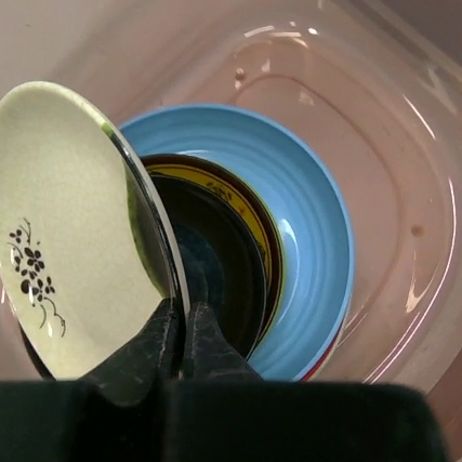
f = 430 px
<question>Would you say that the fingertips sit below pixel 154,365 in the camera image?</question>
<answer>No.</answer>
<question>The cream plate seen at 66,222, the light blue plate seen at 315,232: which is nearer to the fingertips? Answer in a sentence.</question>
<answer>Checking the cream plate seen at 66,222 against the light blue plate seen at 315,232, the one nearer my gripper is the cream plate.</answer>
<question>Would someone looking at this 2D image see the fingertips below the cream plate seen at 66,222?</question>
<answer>Yes.</answer>
